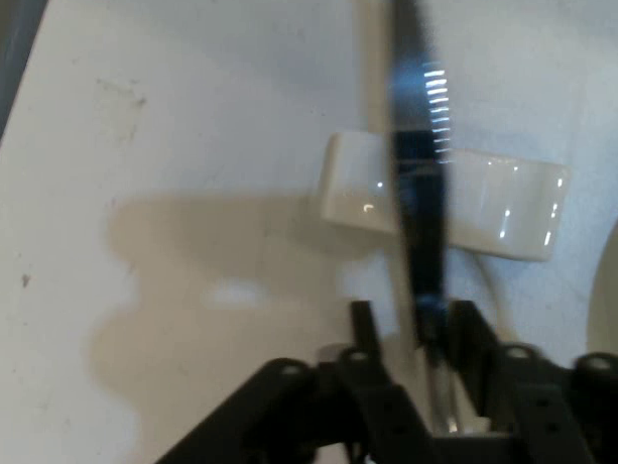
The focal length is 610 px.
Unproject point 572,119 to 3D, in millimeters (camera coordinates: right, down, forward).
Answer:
(89, -38, 209)

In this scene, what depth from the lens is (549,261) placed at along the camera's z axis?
0.210 m

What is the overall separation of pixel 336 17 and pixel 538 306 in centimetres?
12.2

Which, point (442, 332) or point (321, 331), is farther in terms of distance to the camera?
point (321, 331)

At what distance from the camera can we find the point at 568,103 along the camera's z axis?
0.209m

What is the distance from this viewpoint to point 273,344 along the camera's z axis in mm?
220

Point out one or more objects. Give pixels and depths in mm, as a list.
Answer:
- knife [416, 180]: 155 mm

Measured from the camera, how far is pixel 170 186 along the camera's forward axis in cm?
22.2

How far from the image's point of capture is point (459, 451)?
103 mm

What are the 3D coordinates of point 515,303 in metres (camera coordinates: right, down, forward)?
(0.071, 0.024, 0.211)

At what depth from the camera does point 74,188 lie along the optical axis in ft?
0.740

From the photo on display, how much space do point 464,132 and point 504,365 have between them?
0.104m

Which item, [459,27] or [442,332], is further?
[459,27]

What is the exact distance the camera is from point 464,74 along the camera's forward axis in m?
0.212

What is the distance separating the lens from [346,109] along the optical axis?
0.709 feet

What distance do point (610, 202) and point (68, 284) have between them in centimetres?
19.3

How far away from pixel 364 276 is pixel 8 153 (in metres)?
0.139
